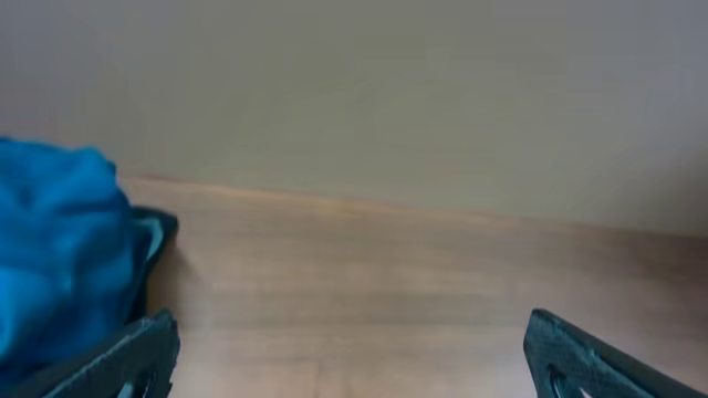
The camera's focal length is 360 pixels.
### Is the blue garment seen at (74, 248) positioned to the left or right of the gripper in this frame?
left

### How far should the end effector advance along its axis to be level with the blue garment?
~165 millimetres

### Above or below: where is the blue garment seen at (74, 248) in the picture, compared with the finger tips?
above

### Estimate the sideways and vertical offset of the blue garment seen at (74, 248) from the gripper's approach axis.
left: 222 millimetres and down: 86 millimetres

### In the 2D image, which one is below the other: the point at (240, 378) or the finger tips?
the point at (240, 378)

